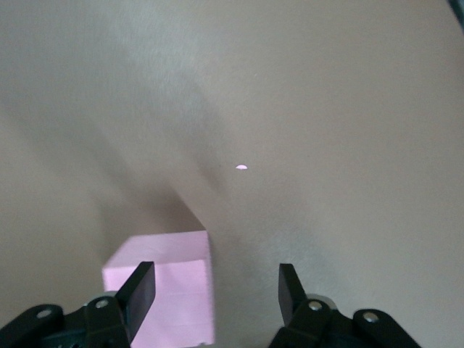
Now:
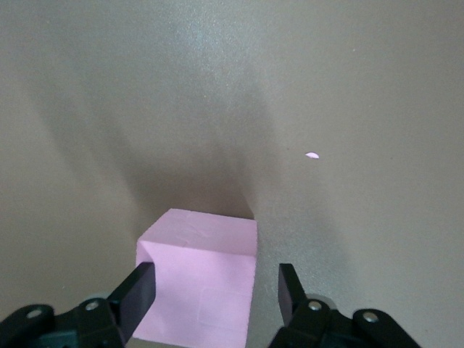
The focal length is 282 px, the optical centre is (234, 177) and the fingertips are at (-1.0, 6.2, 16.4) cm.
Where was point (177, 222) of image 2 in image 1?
[137, 246]
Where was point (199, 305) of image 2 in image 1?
[167, 310]
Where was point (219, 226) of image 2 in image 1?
[174, 242]
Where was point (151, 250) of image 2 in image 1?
[116, 274]
